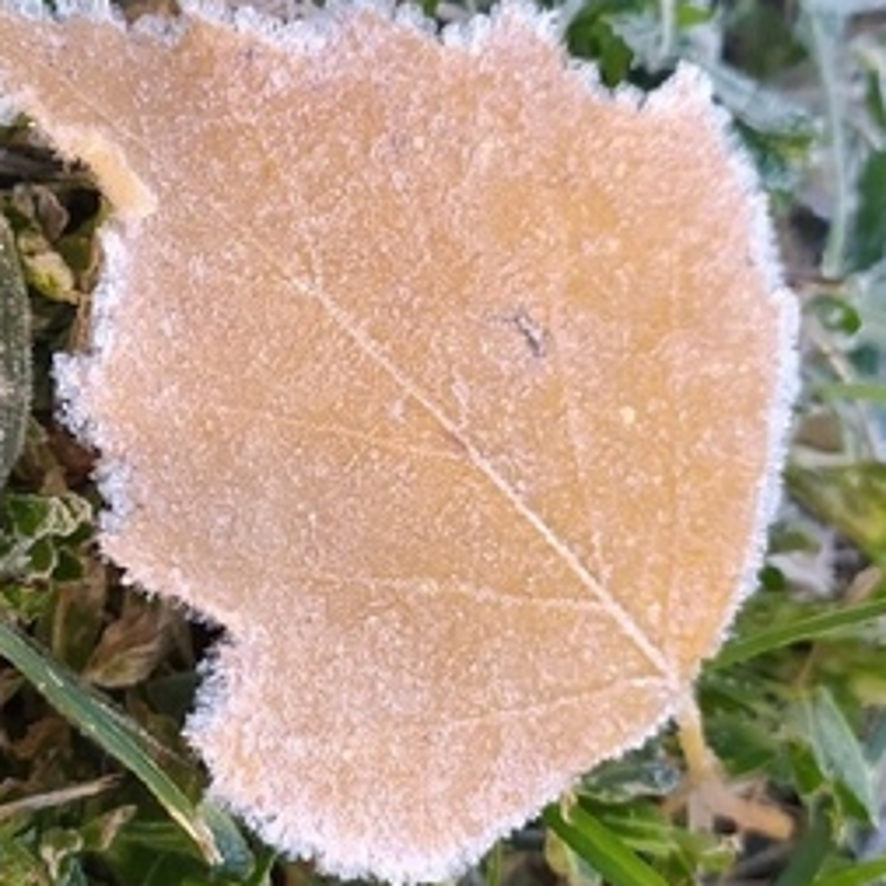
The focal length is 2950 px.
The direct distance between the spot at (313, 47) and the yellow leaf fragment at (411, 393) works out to 2.1 cm.
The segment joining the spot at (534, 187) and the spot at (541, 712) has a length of 3.1 cm.
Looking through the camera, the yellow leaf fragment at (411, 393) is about 17.2 cm away.
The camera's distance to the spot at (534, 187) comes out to 17.4 cm.
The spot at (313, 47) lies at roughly 17.1 cm from the camera.
